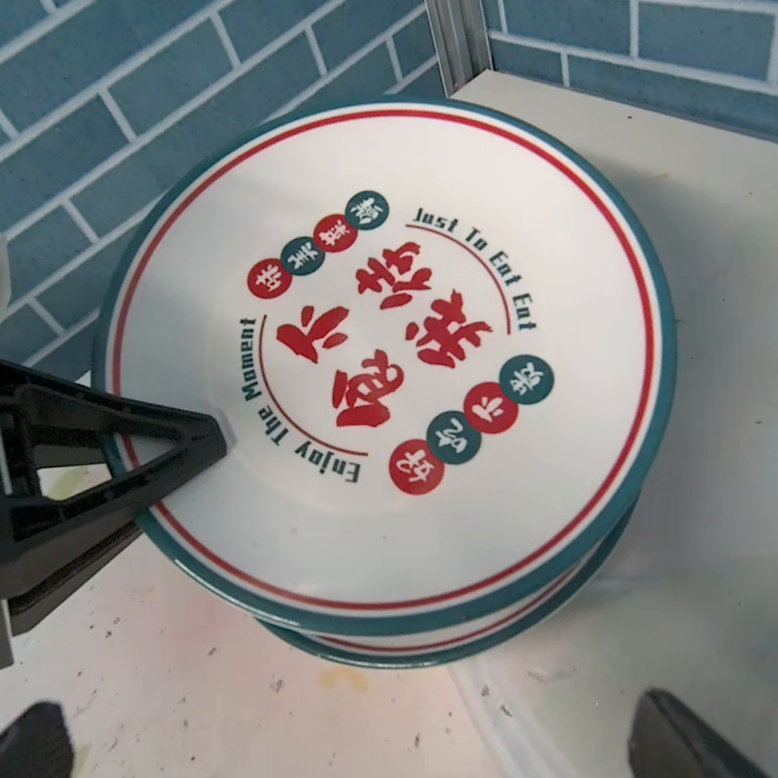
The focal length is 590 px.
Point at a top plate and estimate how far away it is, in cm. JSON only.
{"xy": [393, 289], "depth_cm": 22.7}
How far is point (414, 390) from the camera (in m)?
0.21
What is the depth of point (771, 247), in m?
0.28
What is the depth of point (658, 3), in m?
0.36
